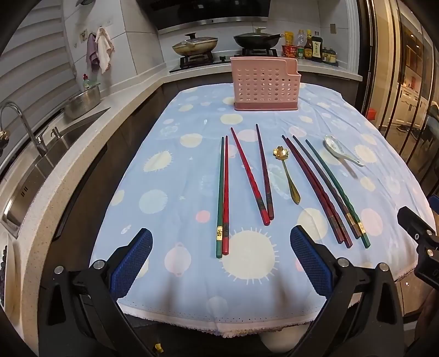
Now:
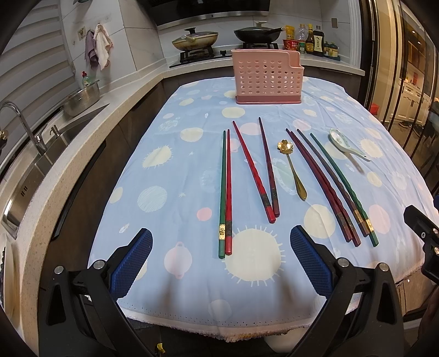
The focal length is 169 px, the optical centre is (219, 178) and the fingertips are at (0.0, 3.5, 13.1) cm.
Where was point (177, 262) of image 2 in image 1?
[177, 261]
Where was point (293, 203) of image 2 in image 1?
[287, 206]
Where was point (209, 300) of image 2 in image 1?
[207, 297]
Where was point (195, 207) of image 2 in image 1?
[194, 209]
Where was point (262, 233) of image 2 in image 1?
[257, 234]
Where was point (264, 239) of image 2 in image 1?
[258, 240]
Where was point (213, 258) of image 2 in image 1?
[211, 257]
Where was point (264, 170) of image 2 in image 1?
[260, 175]
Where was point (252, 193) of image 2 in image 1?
[248, 197]
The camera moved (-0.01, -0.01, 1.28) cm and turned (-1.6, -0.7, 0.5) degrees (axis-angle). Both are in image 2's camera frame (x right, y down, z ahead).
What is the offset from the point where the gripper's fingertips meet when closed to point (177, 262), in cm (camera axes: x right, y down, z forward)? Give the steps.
Same point in image 1: (177, 261)
Lens distortion: too large to triangulate
Estimated depth ≈ 16.9 cm
Right of the camera ≈ -4.8 cm
Down from the camera ≈ 9.4 cm
From the fingertips = (right, down, depth) - fingertips = (-4.8, 9.4, 16.9) - (0.0, 3.5, 13.1) = (-4.8, 5.9, 3.8) cm
Between the fingers? no
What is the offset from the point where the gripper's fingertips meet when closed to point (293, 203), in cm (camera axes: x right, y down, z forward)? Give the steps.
Same point in image 1: (287, 206)
Lens distortion: small
With the camera's turn undone = (287, 206) rotated by (1.6, 0.7, -0.5) degrees = (289, 201)
Disparity in x = 289 - 293 = -4 px, too small to triangulate
Estimated depth ≈ 20.1 cm
Right of the camera ≈ 9.4 cm
Down from the camera ≈ 3.1 cm
From the fingertips = (right, down, depth) - fingertips = (9.4, 3.1, 20.1) - (0.0, 3.5, 13.1) = (9.4, -0.4, 7.0) cm
Between the fingers? no
